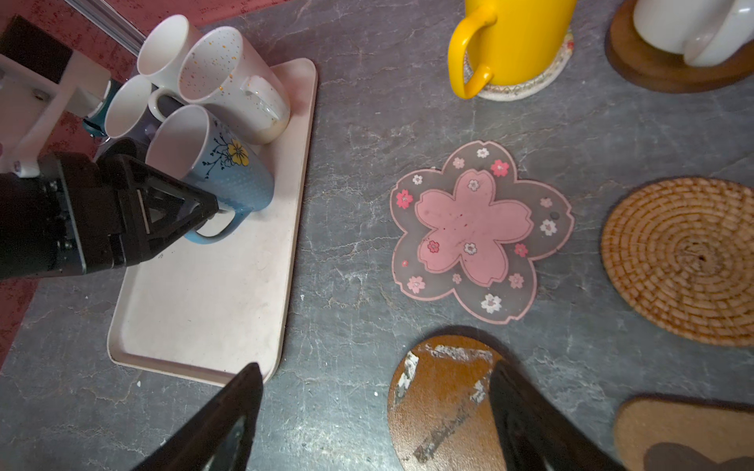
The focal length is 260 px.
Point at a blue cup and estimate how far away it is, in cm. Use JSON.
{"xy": [202, 154], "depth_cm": 23.1}
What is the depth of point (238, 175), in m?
0.269
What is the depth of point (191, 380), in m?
0.299
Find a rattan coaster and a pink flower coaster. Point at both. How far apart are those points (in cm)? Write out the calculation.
Rattan coaster: at (679, 231), depth ≈ 18.4 cm
Pink flower coaster: at (483, 221), depth ≈ 23.4 cm
Difference in the image plane ≈ 11.8 cm
Depth difference = 23.4 - 18.4 = 5.0 cm
Total distance = sqrt(difference in the image plane^2 + depth difference^2) = sqrt(11.8^2 + 5.0^2) = 12.8 cm
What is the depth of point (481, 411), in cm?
19.0
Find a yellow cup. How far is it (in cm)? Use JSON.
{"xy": [511, 33], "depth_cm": 19.7}
